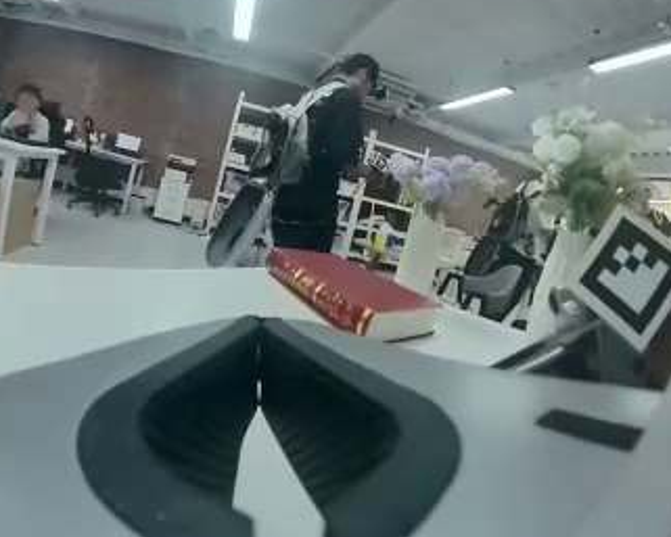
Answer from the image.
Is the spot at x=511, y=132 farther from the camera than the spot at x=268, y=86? yep
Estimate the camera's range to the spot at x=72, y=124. approx. 10.0 ft
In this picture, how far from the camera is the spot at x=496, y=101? approx. 13.8 ft
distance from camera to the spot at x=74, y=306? approx. 0.9 ft
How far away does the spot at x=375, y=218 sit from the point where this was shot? approx. 15.8 ft
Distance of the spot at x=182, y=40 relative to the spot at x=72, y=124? approx. 6.7 ft
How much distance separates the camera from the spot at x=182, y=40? approx. 10.5 ft
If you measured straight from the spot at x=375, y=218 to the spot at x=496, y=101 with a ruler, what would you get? approx. 8.3 ft
